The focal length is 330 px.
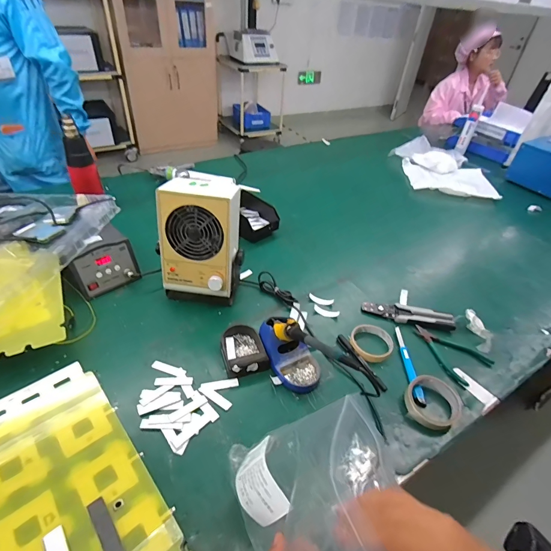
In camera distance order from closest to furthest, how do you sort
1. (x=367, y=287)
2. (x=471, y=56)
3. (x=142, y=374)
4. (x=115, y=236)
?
(x=142, y=374)
(x=115, y=236)
(x=367, y=287)
(x=471, y=56)

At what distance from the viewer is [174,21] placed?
2301 mm

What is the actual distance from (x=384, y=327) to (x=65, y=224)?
729 mm

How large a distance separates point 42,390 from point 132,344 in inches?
8.99

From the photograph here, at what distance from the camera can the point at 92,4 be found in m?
2.12

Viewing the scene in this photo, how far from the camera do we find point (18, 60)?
103.2 centimetres

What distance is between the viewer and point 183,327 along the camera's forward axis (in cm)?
67.9

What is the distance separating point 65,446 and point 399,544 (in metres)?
0.34

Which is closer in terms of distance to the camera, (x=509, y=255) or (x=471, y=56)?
(x=509, y=255)

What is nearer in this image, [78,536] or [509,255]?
[78,536]

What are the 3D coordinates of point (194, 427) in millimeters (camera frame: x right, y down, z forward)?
(-127, 237, 522)

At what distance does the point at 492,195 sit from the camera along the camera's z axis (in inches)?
46.53

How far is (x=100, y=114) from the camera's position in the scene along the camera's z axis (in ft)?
7.71

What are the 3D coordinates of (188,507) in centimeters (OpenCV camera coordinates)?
(-11.6, 30.9, 44.6)

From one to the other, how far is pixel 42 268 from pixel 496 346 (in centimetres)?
89.9

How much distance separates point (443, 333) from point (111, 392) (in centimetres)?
65.1

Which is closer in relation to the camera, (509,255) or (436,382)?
(436,382)

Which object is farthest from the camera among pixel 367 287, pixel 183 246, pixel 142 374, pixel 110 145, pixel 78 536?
pixel 110 145

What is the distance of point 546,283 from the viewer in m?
0.85

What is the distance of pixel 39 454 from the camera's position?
356 millimetres

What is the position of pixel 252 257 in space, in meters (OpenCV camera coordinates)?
(-0.059, -0.047, 0.858)

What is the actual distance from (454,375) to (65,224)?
33.74 inches

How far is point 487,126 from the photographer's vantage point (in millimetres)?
1452
